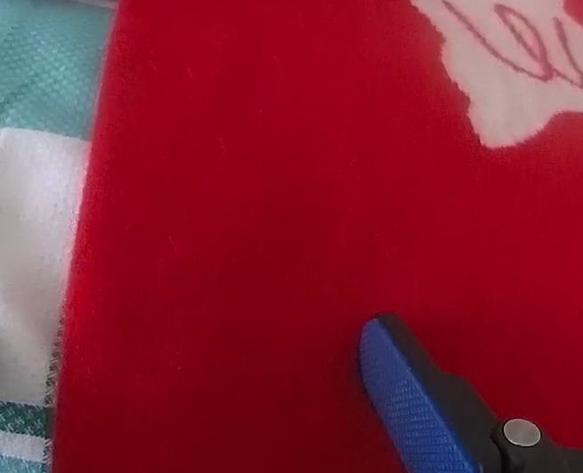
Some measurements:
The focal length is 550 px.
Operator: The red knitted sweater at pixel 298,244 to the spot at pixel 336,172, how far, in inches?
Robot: 1.0 in
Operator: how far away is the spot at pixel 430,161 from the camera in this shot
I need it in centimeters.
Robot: 15.6 cm
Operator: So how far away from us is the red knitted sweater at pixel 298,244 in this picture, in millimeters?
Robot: 130 mm
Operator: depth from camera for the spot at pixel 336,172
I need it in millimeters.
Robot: 146 mm
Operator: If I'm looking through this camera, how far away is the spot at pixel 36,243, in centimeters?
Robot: 11.7 cm
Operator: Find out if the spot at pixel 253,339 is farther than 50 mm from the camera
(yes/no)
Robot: yes
